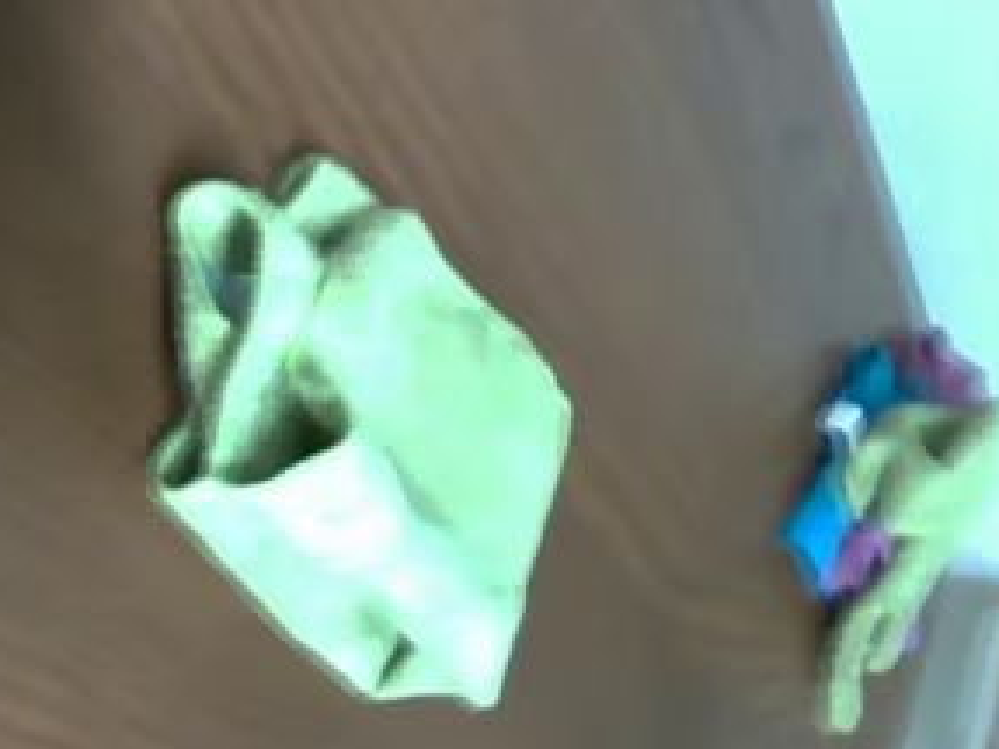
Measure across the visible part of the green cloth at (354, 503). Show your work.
True span ≈ 14.8 cm
Opposite edges: (342, 682), (377, 199)
Apparent span = √((377 - 342)² + (682 - 199)²) = 484 px
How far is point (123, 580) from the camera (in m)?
0.289
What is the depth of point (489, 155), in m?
0.386
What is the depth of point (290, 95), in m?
0.311
